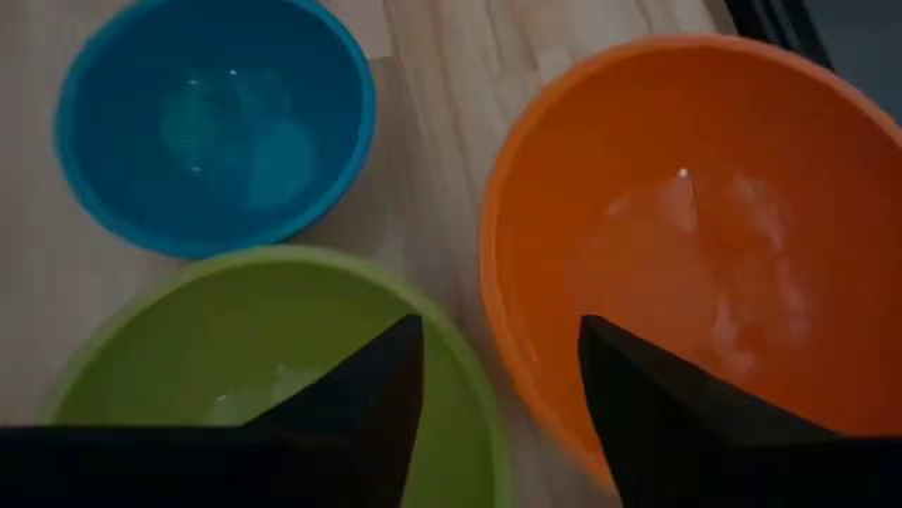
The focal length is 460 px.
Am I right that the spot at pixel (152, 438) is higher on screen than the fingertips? no
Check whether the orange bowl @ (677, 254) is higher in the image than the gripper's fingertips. yes
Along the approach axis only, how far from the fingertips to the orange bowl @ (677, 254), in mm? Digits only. 168
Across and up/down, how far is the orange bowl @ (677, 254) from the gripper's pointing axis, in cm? 12.7 to the right and 4.2 down
